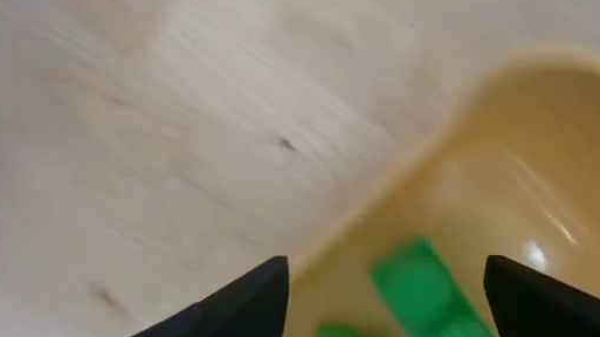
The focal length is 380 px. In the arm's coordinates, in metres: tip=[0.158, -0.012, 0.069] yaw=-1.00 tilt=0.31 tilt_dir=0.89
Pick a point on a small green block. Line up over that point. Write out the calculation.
Small green block: pixel (427, 303)
Where the gripper would land: (388, 235)
Offset right in the image ~ 0.016 m
Offset up in the image ~ -0.023 m
Image right, in the arm's axes = (cos(yaw), sin(yaw)) = (cos(-1.00), sin(-1.00)) = (0.540, -0.841)
Image up, in the arm's axes = (-sin(yaw), cos(yaw)) = (0.841, 0.540)
Move = offset right * image right + offset up * image up = 0.016 * (0.540, -0.841) + (-0.023) * (0.841, 0.540) = (-0.011, -0.026) m
Goal = tip + move = (0.158, -0.012) + (-0.011, -0.026) = (0.147, -0.038) m
Length of the move = sqrt((-0.011)**2 + (-0.026)**2) = 0.028 m
Already lined up (within 0.02 m)? 0.028 >= 0.02, so no
